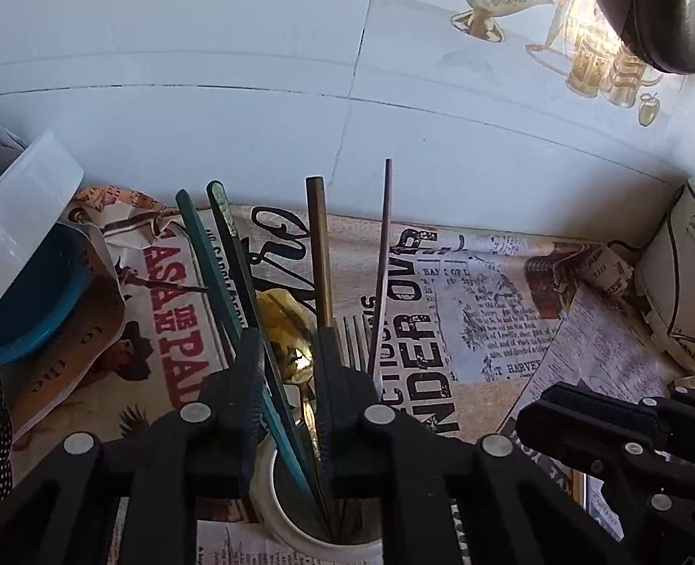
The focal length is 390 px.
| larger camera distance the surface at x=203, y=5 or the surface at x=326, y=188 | surface at x=326, y=188 |
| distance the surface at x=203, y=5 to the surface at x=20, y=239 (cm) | 21.0 |
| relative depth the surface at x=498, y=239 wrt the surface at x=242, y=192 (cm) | 6.6 |
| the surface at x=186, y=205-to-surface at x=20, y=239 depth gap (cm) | 2.6 |
